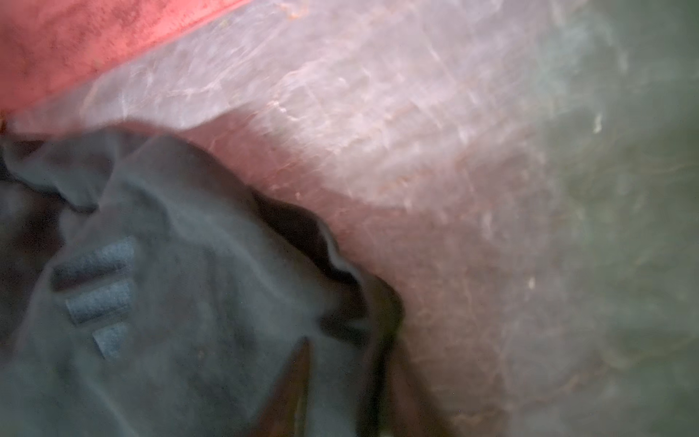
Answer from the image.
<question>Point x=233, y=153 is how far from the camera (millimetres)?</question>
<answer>161</answer>
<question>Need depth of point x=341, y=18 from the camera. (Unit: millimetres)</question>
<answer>151</answer>
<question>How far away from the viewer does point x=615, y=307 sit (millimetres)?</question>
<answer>82</answer>
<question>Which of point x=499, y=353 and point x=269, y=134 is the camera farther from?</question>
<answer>point x=269, y=134</answer>
